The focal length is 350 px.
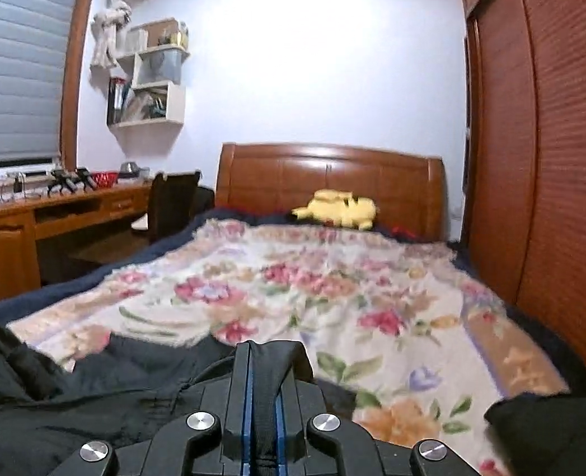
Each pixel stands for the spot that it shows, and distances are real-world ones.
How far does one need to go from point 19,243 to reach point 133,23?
2104 millimetres

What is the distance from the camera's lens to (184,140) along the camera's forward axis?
2423mm

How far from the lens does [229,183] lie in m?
2.320

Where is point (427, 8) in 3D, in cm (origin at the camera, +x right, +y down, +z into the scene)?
(99.4, -165.3, 203.9)

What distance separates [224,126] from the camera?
2.366 metres

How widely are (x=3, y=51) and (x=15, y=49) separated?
0.339ft

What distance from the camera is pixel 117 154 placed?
99.56 inches

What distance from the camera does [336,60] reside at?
2.199 m

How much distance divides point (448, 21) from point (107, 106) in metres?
2.581

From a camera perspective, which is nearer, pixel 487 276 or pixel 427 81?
pixel 487 276

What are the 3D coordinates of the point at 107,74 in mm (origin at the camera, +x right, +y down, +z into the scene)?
(-1402, -1310, 2301)

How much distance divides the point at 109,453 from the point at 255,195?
2.253 metres

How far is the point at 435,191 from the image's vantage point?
2.170m

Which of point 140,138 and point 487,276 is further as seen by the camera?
point 140,138

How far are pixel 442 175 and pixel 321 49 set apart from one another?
115.8cm

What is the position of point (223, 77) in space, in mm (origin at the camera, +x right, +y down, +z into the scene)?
(-470, -1150, 2323)

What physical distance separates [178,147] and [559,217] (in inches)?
92.42

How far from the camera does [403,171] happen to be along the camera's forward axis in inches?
86.44

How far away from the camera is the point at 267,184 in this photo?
2.281 meters

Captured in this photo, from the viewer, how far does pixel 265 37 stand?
2.250 metres
